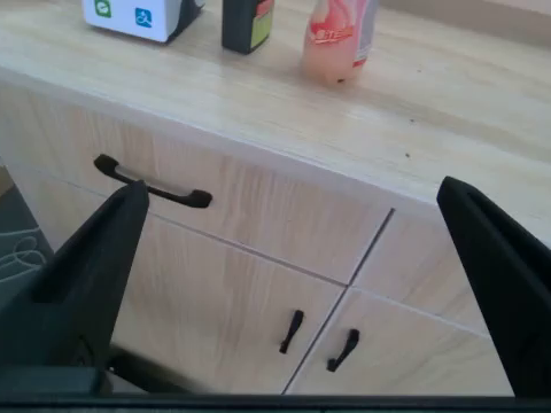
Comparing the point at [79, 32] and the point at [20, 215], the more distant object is the point at [20, 215].
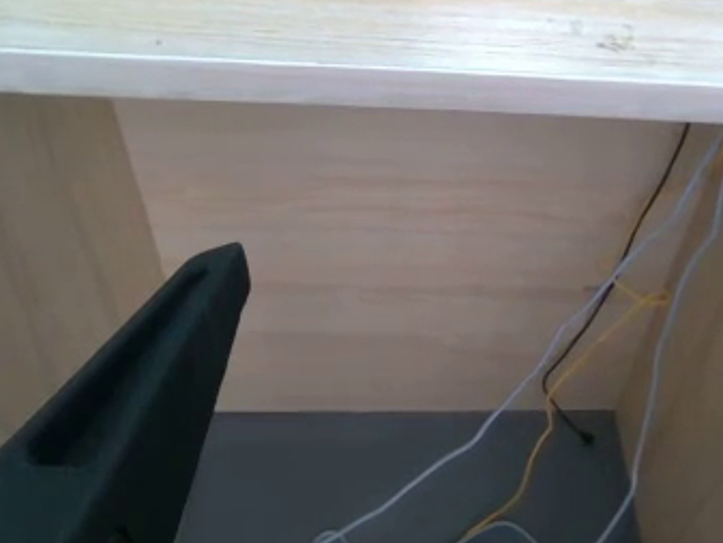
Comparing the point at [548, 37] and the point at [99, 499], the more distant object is the point at [548, 37].
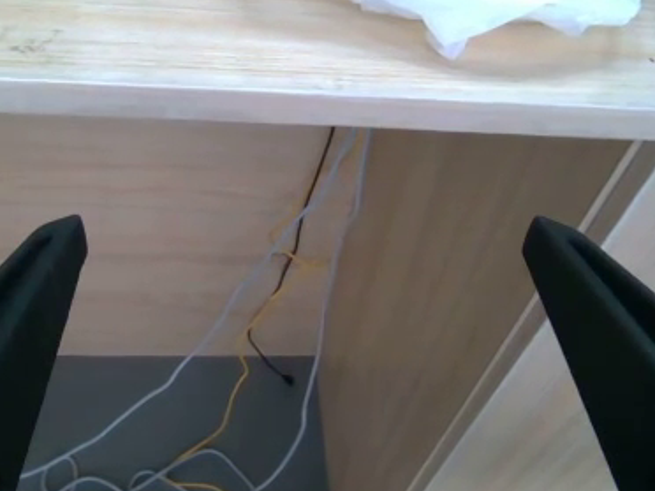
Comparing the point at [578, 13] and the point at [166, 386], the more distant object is the point at [166, 386].
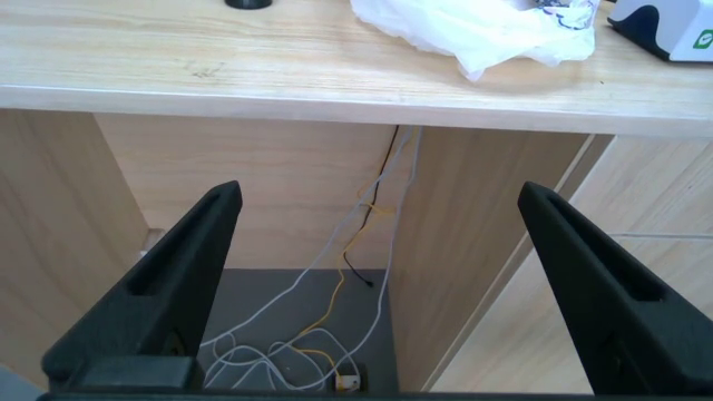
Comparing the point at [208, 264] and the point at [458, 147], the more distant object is the point at [458, 147].
